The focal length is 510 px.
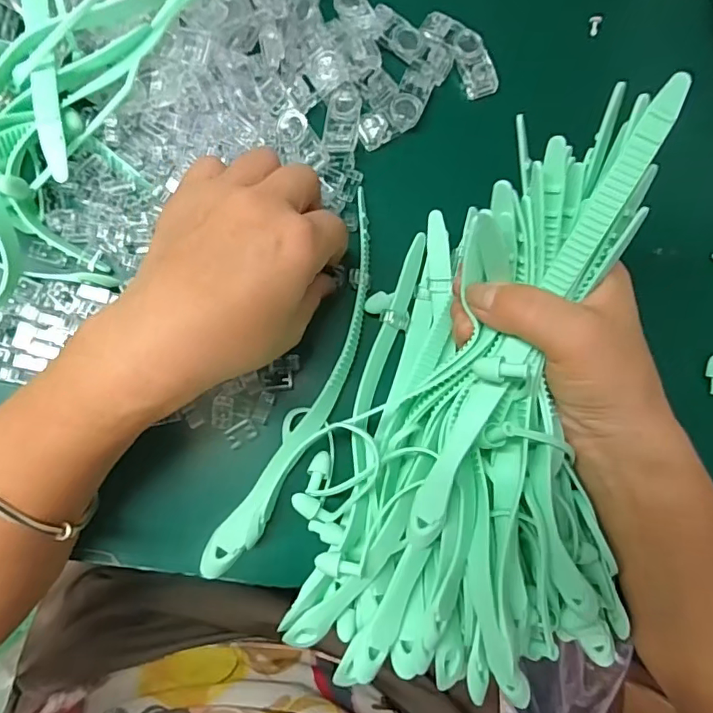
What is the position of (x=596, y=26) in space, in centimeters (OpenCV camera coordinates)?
(15.7, -21.5, 33.2)

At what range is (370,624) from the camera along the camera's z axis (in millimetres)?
239

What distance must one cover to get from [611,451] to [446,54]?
249mm

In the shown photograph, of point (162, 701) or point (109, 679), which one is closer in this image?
point (162, 701)

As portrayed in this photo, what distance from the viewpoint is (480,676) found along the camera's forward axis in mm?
238

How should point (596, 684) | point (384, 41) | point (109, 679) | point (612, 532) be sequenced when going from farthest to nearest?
point (596, 684)
point (109, 679)
point (384, 41)
point (612, 532)

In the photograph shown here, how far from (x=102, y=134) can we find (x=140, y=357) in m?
0.152

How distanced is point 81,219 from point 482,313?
0.213m

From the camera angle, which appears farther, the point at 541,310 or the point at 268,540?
the point at 268,540

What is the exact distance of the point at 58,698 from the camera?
0.360 meters

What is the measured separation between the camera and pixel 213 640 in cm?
37.3

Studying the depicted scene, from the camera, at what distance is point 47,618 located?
0.382 m

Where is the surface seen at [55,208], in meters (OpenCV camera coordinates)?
(-0.159, -0.078, 0.268)

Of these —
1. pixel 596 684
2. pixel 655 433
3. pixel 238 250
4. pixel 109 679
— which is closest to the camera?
pixel 238 250

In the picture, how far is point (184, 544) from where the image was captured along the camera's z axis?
0.262 meters

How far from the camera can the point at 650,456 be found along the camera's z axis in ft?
0.751

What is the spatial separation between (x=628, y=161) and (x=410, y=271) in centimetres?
11.9

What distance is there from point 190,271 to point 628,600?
27.1 cm

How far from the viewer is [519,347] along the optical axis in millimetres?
231

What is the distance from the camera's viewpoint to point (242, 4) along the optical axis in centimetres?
27.7

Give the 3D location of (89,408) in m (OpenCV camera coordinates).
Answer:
(-0.098, 0.019, 0.188)

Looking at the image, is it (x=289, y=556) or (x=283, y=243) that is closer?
(x=283, y=243)

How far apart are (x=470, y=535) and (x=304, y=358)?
12.3 centimetres
